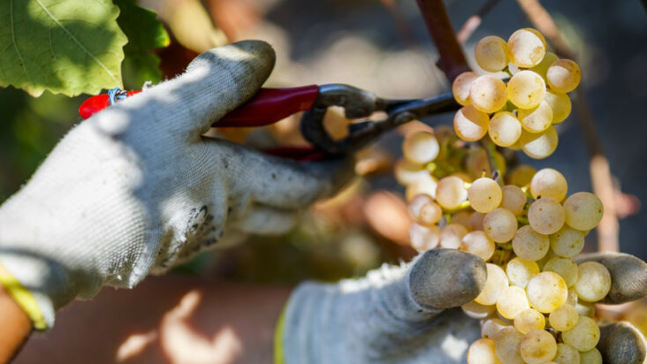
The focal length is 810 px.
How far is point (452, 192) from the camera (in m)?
0.393
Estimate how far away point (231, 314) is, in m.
0.521
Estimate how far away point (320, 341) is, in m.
0.490
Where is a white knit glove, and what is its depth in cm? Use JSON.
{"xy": [145, 189], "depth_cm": 37.4}
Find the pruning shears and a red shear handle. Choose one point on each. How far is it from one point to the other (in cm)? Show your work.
Pruning shears: pixel (312, 116), depth ≈ 43.2 cm
Red shear handle: pixel (247, 112), depth ≈ 40.3 cm
Gap across the image ≈ 3.3 cm
Depth gap = 43.2 − 40.3 = 2.9 cm
Total distance = √(gap across the image² + depth gap²) = √(3.3² + 2.9²) = 4.4 cm
